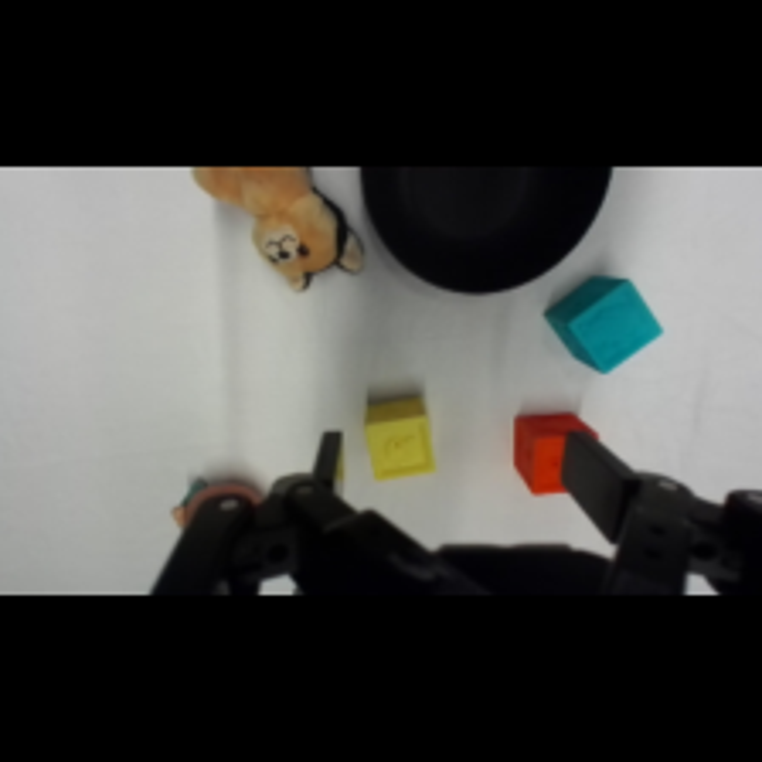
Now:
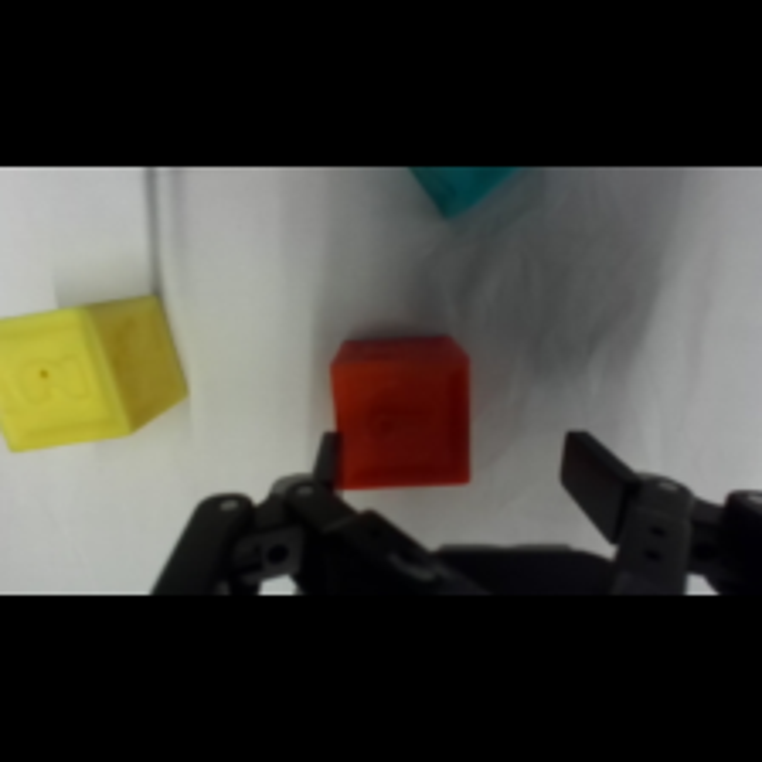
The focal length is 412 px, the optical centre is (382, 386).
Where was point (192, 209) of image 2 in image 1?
[445, 354]
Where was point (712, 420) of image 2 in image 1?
[703, 450]
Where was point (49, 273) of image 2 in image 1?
[365, 385]
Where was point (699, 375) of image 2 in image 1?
[696, 428]
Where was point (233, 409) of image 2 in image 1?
[452, 450]
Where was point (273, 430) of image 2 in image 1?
[472, 460]
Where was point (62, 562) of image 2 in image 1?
hidden
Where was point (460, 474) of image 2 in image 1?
hidden
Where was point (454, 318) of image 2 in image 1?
[572, 403]
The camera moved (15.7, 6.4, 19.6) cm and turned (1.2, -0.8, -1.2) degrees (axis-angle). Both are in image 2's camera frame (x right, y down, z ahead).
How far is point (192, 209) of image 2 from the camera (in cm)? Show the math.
Same point in image 1: (445, 354)
Lens distortion: small
With the camera's turn undone = (445, 354) rotated by (-1.2, 0.8, 1.2) degrees = (451, 364)
Disparity in x = 451 − 192 = 259 px
Pixels from centre = 451 − 382 = 69 px
Depth = (focal length × move right − pixels from centre × move ahead) ÷ disparity = (412 × 15.7 − 69 × 19.6) ÷ 259 = (6468.4 − 1352.4) ÷ 259 = 5116 ÷ 259 = 19.8 cm
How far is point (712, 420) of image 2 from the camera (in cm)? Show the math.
Same point in image 1: (703, 450)
Lens distortion: small
With the camera's turn undone = (703, 450) rotated by (-1.2, 0.8, 1.2) degrees = (712, 467)
Disparity in y = 467 − 420 = 47 px
Pixels from centre = 467 − 386 = 81 px
Depth = (focal length × move down − pixels from centre × move ahead) ÷ disparity = (412 × 6.4 − 81 × 19.6) ÷ 47 = (2636.8 − 1587.6) ÷ 47 = 1049.2 ÷ 47 = 22.3 cm
